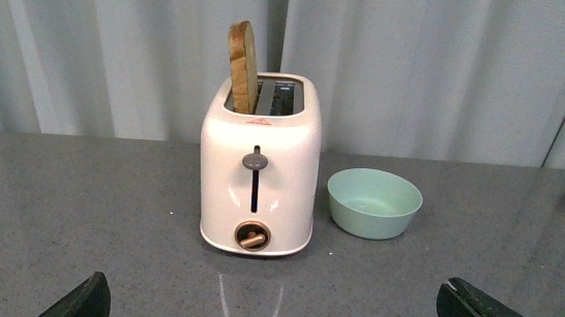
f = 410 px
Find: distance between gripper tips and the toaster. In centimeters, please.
29.6 centimeters
